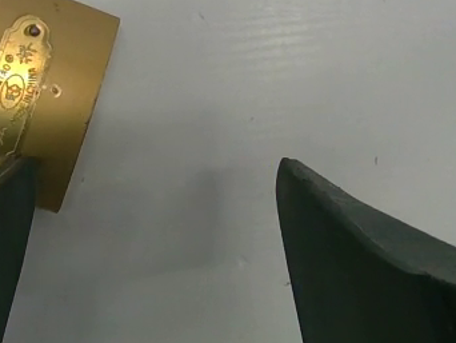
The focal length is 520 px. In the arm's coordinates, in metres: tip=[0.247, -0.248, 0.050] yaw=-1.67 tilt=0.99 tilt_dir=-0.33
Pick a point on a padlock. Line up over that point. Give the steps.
Padlock: at (18, 68)
Where the gripper would land: (122, 159)
Error right in the image ≈ -0.037 m
Error up in the image ≈ 0.028 m
Image right, in the arm's axes = (cos(yaw), sin(yaw)) = (cos(-1.67), sin(-1.67)) = (-0.099, -0.995)
Image up, in the arm's axes = (-sin(yaw), cos(yaw)) = (0.995, -0.099)
Move = error right * image right + error up * image up = -0.037 * (-0.099, -0.995) + 0.028 * (0.995, -0.099) = (0.032, 0.034) m
Target = tip + move = (0.247, -0.248) + (0.032, 0.034) = (0.279, -0.214) m
Length of the move = sqrt(0.032^2 + 0.034^2) = 0.047 m
Lined up to begin with (within 0.02 m)? 0.047 >= 0.02, so no
